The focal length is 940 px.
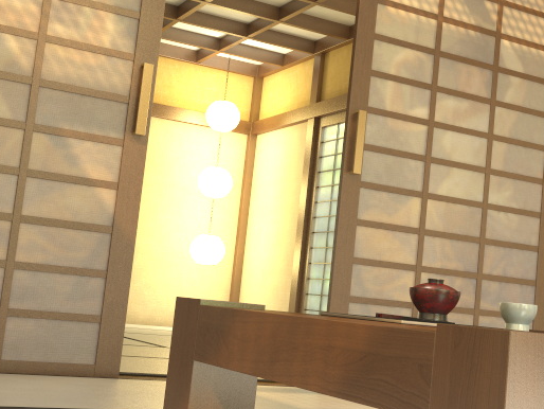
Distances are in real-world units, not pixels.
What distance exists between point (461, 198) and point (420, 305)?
2.98 metres

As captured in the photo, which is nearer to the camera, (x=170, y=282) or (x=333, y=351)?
(x=333, y=351)

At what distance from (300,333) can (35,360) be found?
2618 mm

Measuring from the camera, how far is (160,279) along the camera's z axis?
10260 millimetres

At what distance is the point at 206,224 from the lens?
1051 cm

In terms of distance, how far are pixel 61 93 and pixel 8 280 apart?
0.76m

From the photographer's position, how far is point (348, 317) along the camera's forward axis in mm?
1763

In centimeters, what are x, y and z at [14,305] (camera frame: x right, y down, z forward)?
(-98, 39, 373)

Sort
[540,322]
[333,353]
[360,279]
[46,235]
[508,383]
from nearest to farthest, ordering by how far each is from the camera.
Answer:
[508,383], [333,353], [46,235], [360,279], [540,322]

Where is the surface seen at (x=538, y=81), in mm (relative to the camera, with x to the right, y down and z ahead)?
(1423, -661, 4907)

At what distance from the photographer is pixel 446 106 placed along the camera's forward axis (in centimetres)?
465

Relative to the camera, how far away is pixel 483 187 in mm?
4722

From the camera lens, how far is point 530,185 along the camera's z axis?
4858mm

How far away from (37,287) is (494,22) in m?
2.64

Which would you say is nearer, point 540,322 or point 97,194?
point 97,194

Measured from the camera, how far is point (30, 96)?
3.79 metres

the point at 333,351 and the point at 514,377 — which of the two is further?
the point at 333,351

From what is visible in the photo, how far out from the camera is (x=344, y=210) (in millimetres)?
4358

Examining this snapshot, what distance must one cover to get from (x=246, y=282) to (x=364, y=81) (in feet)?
20.4

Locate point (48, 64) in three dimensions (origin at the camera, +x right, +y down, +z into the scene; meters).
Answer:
(-0.88, -0.56, 3.83)

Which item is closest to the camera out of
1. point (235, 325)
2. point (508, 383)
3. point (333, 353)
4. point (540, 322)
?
point (508, 383)

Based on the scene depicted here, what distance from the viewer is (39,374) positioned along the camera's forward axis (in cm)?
373

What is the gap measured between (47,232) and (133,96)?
0.66 meters
